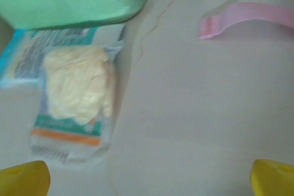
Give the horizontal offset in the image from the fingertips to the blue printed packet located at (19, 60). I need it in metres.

For the blue printed packet located at (19, 60): 0.164 metres to the left.

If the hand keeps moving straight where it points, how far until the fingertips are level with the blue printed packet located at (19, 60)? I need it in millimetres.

The blue printed packet located at (19, 60) is 180 millimetres ahead.

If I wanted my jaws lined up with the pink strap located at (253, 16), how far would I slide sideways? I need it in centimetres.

9.1 centimetres to the right, roughly.

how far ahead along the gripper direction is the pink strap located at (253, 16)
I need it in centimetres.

Looks like 11.7 centimetres.

